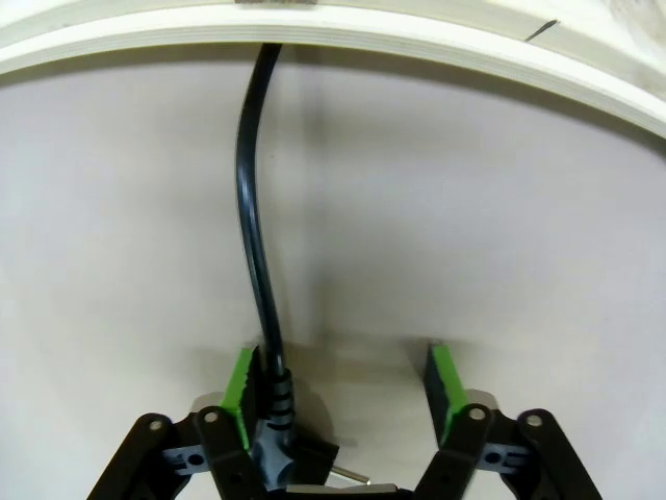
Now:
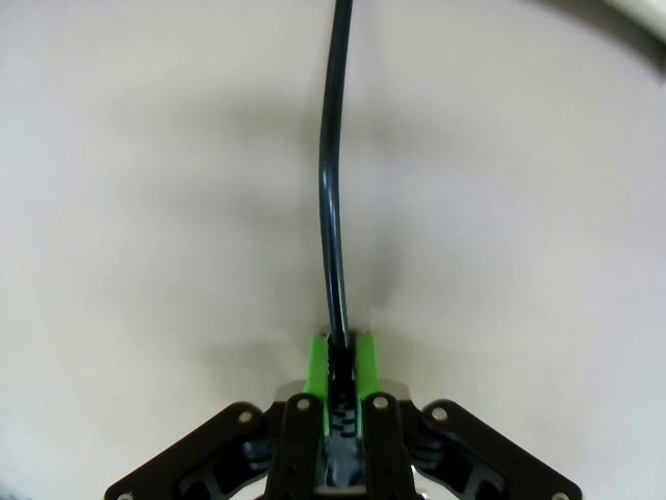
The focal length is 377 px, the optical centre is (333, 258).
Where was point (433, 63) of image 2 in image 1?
[422, 213]
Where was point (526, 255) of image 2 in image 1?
[514, 380]
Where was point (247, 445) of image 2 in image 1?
on the gripper
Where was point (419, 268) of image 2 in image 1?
[412, 402]
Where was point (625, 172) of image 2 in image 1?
[622, 284]
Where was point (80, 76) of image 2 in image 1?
[73, 227]
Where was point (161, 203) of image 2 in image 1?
[172, 354]
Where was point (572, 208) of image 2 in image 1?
[564, 332]
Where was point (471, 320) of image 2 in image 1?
hidden
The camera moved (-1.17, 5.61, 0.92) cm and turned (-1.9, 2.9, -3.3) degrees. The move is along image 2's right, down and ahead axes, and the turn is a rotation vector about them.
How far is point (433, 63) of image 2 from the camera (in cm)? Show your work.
In image 1: (422, 213)
Lens distortion: too large to triangulate
Depth ≈ 12.9 cm
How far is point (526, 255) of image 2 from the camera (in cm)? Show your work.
In image 1: (514, 380)
Lens distortion: too large to triangulate
Depth ≈ 14.8 cm
